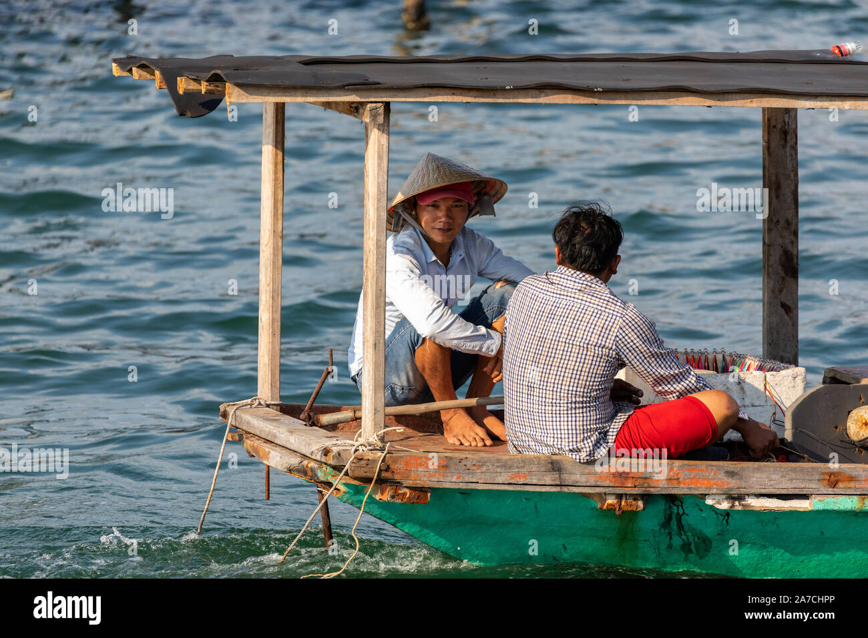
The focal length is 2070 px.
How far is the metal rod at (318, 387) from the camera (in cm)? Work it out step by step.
Endpoints: (332, 350), (301, 420)
Actual span ~ 37.9 cm
Span in the image = sqrt((332 - 301)**2 + (420 - 350)**2) = 77 px
Depth = focal length * actual span / span in the image = 2070 * 37.9 / 77 = 1018.9 cm
